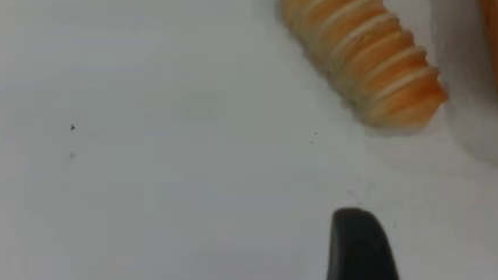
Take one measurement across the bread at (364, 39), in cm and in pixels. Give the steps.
Real size ≈ 6.3 cm
Edges: (323, 74), (394, 16)
Size in the image = √((394 - 323)² + (74 - 16)²) = 92 px
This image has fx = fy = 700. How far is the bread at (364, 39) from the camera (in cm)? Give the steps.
Depth = focal length × real size / size in the image = 700 × 6.3 / 92 = 47.9 cm
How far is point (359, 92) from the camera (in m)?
0.469
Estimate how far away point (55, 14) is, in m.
0.523
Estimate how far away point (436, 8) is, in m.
0.535
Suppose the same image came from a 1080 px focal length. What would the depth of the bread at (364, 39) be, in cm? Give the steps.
Depth = focal length × real size / size in the image = 1080 × 6.3 / 92 = 74.0 cm
